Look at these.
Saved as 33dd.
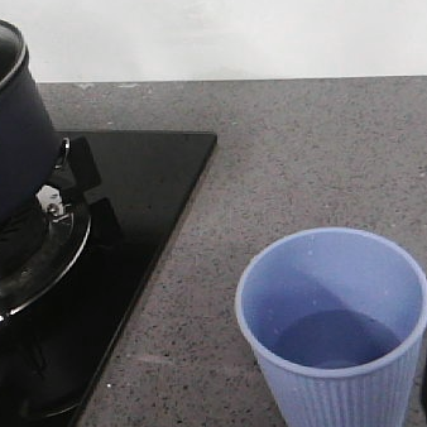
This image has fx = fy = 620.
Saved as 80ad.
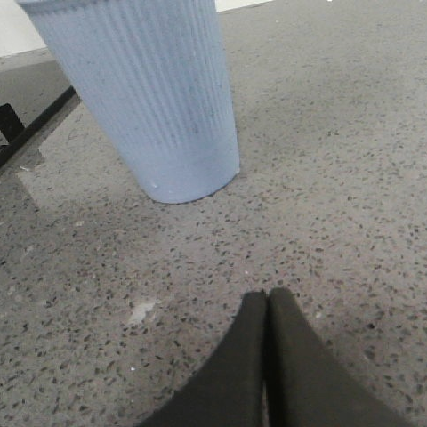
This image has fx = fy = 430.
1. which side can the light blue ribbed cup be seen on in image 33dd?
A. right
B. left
A
